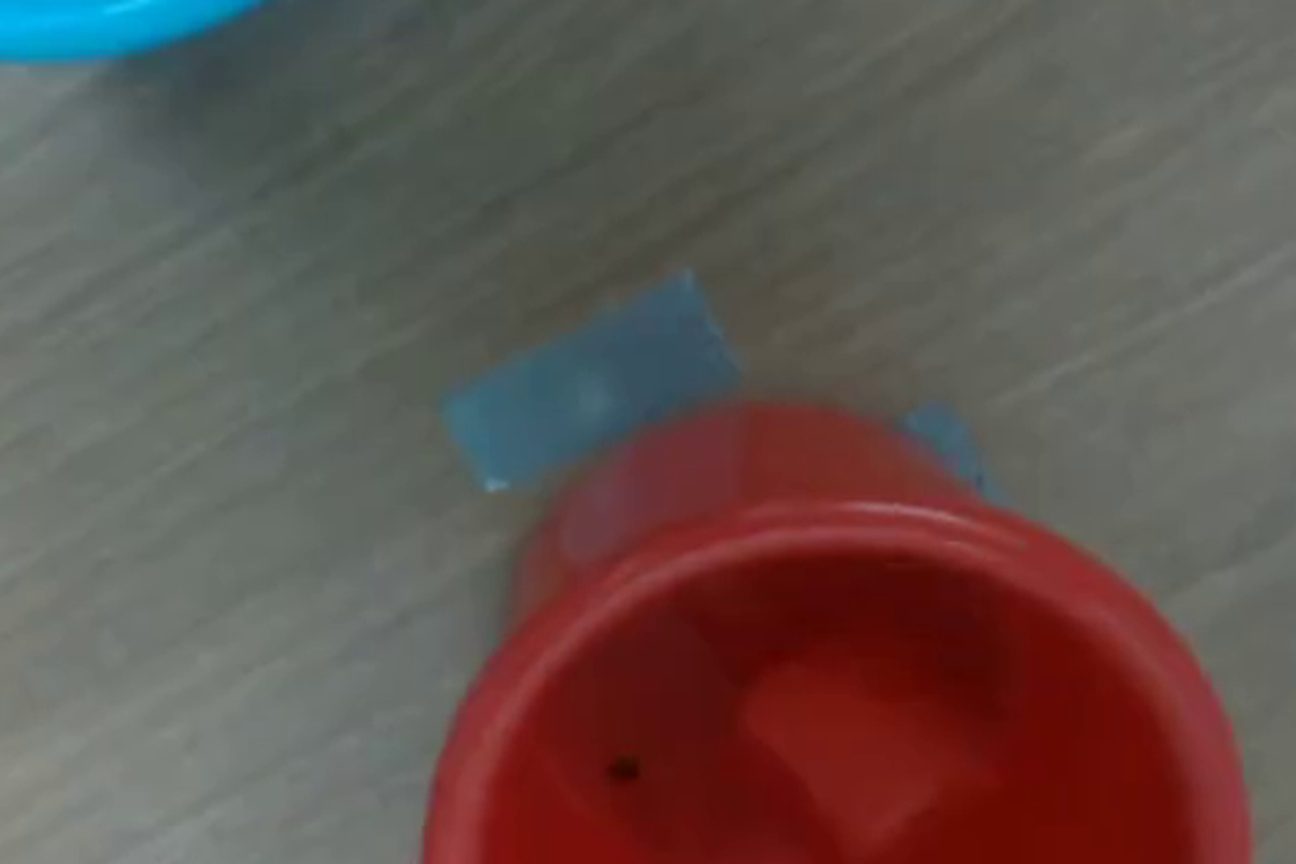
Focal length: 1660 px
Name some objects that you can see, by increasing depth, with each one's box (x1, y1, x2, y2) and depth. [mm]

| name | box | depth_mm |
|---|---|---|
| blue tape piece | [443, 273, 741, 492] | 252 |
| blue tape piece | [900, 405, 1006, 506] | 255 |

